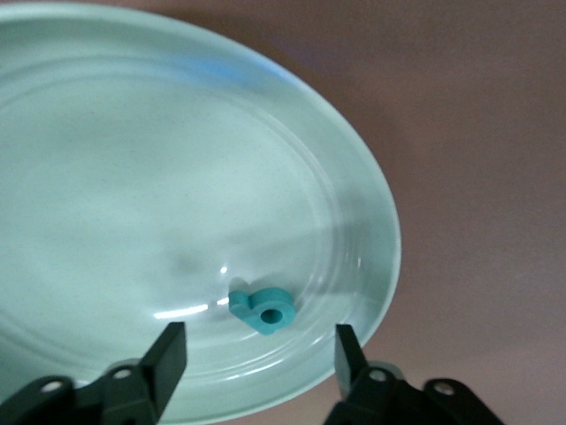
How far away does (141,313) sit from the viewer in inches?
6.55

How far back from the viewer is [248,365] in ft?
0.62

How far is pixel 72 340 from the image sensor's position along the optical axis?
16.8cm

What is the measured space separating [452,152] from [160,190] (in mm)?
118

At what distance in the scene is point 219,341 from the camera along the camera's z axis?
18.3 centimetres

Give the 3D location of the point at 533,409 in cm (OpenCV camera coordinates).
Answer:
(20.8, 16.3, 28.4)

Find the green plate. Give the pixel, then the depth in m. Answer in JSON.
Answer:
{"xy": [132, 178], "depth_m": 0.127}

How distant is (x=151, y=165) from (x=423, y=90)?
10.3 centimetres

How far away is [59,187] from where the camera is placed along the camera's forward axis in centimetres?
12.5

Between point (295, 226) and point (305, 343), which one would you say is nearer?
point (295, 226)

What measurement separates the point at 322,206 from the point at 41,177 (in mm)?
105

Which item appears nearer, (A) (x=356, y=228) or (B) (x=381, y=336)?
(A) (x=356, y=228)

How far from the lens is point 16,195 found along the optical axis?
0.12m

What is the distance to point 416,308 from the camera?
0.637 feet

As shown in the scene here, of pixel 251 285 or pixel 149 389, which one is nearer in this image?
pixel 149 389

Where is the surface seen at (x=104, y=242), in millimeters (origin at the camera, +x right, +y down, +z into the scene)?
(-75, 12, 141)

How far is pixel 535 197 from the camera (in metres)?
0.16

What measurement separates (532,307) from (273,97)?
8.04 inches
